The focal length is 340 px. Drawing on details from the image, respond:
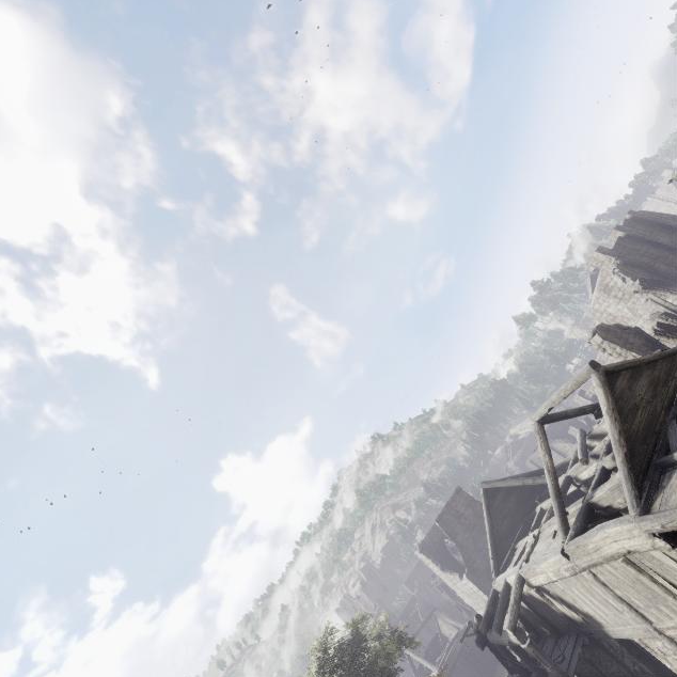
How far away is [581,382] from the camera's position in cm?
1338

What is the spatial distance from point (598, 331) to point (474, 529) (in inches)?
809

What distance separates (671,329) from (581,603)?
15749mm

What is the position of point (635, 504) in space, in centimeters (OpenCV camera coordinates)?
(865, 482, 990)

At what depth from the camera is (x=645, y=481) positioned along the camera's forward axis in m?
10.4

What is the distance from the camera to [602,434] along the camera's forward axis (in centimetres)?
1943

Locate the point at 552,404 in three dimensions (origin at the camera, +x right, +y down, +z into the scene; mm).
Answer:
(9537, 2922, 15136)

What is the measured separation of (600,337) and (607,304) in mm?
15615

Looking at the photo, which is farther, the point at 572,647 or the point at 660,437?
the point at 572,647

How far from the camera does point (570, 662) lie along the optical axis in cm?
1476

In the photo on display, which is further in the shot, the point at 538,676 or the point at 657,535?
the point at 538,676

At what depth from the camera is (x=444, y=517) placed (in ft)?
100

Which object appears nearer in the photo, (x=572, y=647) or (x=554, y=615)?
(x=572, y=647)

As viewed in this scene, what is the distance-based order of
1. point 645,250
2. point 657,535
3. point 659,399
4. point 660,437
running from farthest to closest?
point 645,250 > point 659,399 > point 660,437 > point 657,535

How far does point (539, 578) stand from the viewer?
15.2m

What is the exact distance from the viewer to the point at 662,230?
31329 millimetres

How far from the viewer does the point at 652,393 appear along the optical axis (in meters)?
12.3

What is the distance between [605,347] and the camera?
1797 cm

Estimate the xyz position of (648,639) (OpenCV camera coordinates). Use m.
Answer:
(10.99, 10.62, 12.05)

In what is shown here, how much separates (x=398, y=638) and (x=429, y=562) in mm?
13391

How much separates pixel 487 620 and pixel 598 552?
36.0ft

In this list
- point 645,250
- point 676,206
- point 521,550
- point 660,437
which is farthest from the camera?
point 676,206

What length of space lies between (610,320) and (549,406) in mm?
21688
